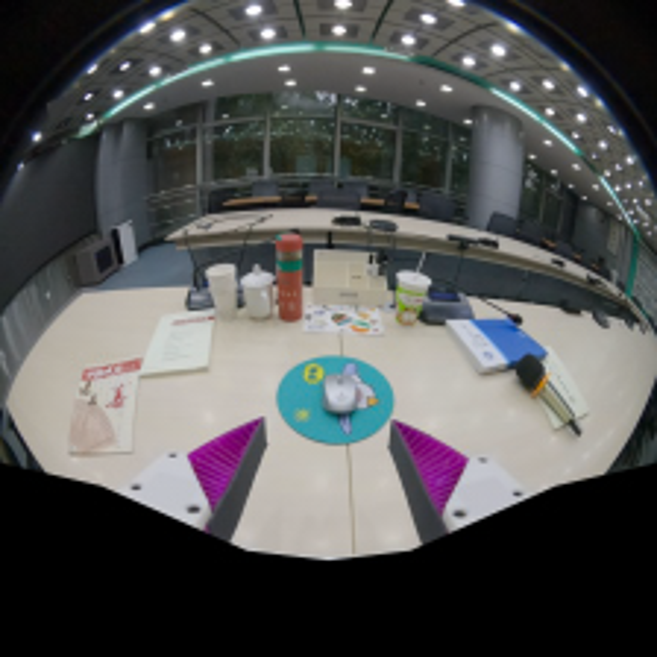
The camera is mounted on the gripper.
Quick one: depth of the surface at (145,479) (m)? Number only.
0.067
At what distance from the camera does the surface at (256,397) appear (m)? Number only.
0.460
Please tell me whether the surface at (312,136) or the surface at (274,315) is farther from the camera.
surface at (312,136)
please estimate depth for the surface at (277,142)
Report lengths in m. Number only.
3.961
How far away does the surface at (368,203) sit from the point where this was shot (m)? Number only.
3.502
From where this photo was taken, how far away is the surface at (500,456) (m)? Number only.
0.343
